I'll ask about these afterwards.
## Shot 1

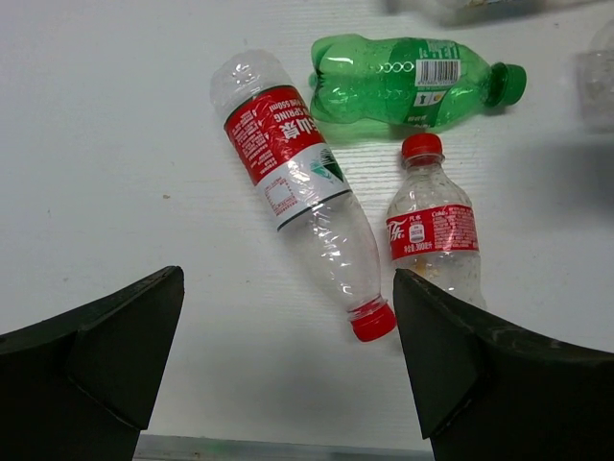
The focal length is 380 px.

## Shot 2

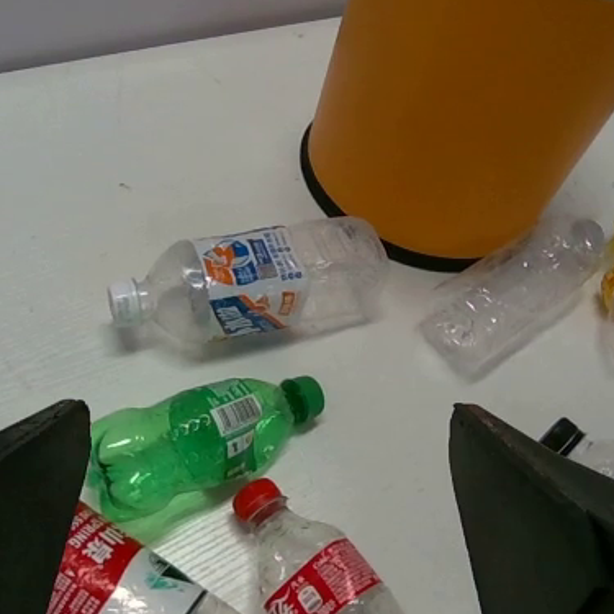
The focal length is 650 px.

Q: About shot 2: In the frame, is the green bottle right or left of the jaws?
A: Left.
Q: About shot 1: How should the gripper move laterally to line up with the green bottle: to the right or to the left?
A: Right.
